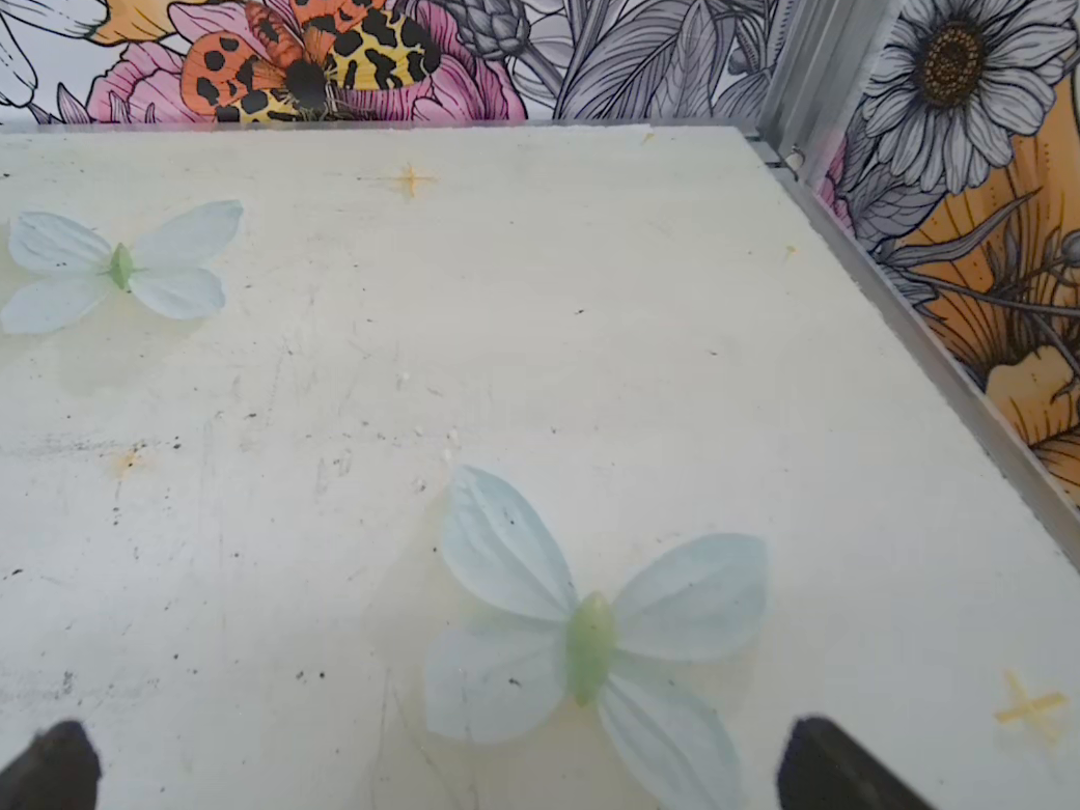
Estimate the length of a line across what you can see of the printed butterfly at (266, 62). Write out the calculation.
Actual size ~ 13.3 cm
Opposite edges: (183, 96), (394, 12)
Size in the image = sqrt((394 - 183)**2 + (96 - 12)**2) = 227 px
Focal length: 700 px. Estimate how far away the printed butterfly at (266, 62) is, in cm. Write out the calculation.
Distance = focal length * actual size / size in the image = 700 * 13.3 / 227 = 41.0 cm
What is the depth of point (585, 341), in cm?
28.5
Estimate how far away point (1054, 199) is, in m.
0.30
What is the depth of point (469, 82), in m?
0.43
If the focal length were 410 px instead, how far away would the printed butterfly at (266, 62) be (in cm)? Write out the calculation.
Distance = focal length * actual size / size in the image = 410 * 13.3 / 227 = 24.0 cm
